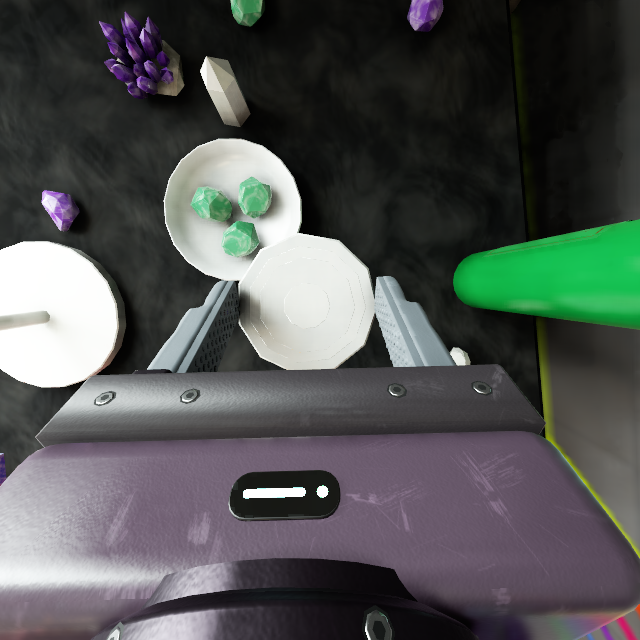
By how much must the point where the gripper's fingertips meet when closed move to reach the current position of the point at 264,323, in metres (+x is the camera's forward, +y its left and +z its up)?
(0.001, 0.024, -0.016)

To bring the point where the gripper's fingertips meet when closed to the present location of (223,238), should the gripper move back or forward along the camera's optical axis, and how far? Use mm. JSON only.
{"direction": "forward", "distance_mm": 119}

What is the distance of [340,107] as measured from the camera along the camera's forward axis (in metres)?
0.287

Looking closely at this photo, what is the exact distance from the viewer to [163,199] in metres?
0.296

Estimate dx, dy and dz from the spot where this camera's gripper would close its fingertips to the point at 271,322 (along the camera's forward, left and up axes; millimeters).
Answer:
(0, 20, -16)

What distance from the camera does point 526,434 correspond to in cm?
6.0

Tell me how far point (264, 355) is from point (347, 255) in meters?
0.073

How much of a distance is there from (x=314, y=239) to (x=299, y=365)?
0.232ft

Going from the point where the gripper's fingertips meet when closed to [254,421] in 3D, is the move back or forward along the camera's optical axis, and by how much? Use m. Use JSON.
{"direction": "back", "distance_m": 0.098}

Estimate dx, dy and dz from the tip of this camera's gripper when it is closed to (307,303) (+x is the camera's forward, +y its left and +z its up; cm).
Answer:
(-0.1, 0.0, -0.5)

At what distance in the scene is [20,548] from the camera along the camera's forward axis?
1.77 inches

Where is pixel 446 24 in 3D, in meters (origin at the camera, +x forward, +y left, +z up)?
(0.280, -0.121, 0.283)

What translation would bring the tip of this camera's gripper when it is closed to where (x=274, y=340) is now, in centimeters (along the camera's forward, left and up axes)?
(0.2, 1.8, -2.6)

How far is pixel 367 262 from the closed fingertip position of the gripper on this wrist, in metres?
0.160

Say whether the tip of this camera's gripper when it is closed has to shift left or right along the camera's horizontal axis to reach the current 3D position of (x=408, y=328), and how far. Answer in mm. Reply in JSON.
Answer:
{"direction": "right", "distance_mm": 42}

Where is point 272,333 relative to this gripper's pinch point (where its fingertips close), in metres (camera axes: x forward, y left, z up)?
(0.001, 0.019, -0.022)

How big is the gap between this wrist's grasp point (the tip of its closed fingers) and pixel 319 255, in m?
0.022

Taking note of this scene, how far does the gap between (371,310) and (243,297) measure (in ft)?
0.235

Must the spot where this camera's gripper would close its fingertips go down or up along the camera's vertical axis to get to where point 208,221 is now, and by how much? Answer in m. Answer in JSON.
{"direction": "up", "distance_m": 0.086}

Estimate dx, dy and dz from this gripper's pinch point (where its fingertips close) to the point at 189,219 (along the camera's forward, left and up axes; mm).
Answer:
(131, 124, 87)
